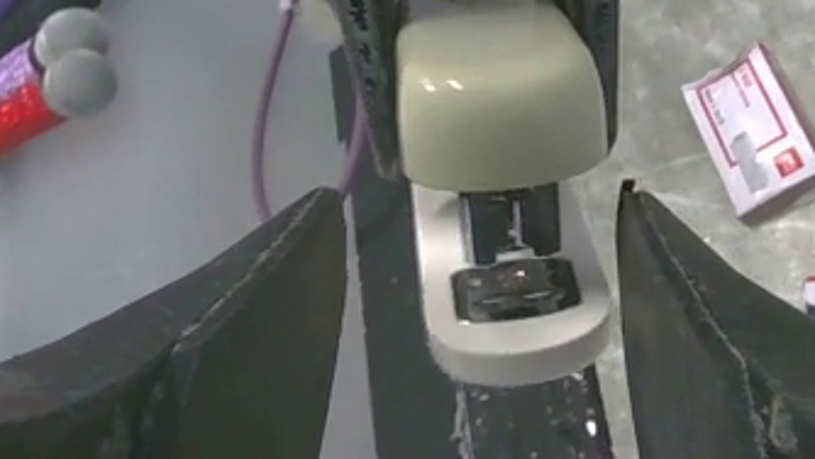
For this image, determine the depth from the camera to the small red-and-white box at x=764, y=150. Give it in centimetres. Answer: about 38.6 centimetres
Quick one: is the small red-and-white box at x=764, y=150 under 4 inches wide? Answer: yes
